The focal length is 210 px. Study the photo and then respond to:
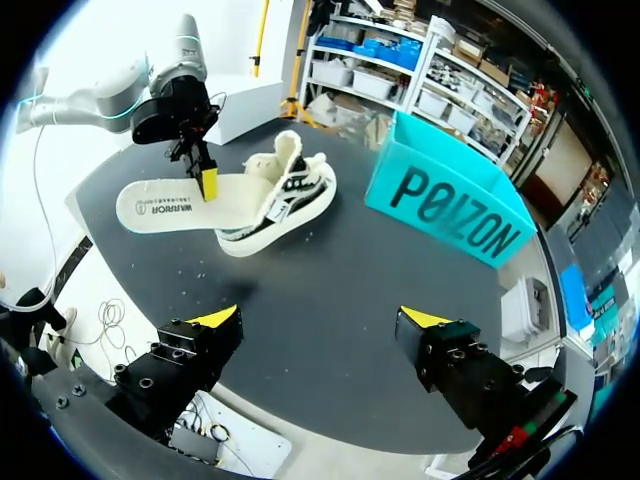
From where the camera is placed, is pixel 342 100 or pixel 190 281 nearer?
pixel 190 281

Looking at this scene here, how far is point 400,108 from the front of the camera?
1749mm

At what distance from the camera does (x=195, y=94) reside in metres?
0.195

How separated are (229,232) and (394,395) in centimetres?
32.3

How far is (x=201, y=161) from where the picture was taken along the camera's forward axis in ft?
0.716

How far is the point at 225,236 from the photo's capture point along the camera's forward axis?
10.78 inches

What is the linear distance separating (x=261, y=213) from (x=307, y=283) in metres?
0.119

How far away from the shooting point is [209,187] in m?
0.230

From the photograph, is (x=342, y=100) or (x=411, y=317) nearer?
(x=411, y=317)

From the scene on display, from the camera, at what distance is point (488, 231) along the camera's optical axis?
1.137 feet

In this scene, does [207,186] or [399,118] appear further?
[399,118]

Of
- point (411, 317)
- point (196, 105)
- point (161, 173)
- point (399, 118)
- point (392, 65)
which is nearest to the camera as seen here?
point (411, 317)

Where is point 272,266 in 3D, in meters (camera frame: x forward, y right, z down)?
(0.308, -0.073, 0.043)

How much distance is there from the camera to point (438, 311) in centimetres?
30.7

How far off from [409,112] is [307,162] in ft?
6.587

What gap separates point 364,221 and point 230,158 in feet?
1.159

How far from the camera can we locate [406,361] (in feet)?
0.818

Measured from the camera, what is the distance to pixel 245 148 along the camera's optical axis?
19.70 inches

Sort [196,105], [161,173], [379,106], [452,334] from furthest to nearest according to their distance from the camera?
[379,106]
[161,173]
[196,105]
[452,334]

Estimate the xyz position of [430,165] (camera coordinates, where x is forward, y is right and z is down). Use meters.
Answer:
(0.316, 0.188, -0.125)

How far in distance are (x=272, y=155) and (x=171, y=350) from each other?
0.322 m

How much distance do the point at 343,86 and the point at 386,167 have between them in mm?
2071

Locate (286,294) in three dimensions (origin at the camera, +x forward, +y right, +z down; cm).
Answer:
(28.6, -4.9, 7.9)
